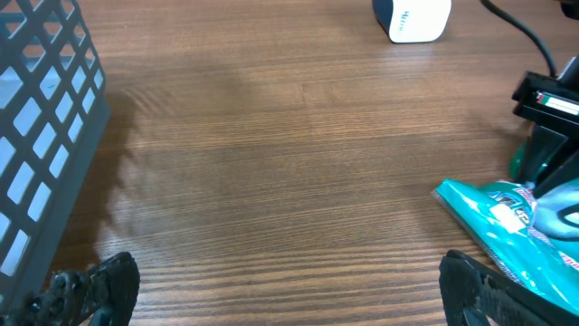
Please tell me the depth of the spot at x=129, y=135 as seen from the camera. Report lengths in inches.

12.3 inches.

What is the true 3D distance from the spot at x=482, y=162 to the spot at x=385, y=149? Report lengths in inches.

4.0 inches.

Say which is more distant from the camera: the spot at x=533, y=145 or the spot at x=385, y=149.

The spot at x=385, y=149.

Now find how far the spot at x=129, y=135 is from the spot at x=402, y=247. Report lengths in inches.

11.5 inches.

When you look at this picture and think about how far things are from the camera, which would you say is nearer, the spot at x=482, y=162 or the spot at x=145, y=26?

The spot at x=482, y=162.

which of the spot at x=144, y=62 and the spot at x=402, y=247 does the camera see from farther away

The spot at x=144, y=62.

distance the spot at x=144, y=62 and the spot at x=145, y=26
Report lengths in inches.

4.0 inches.

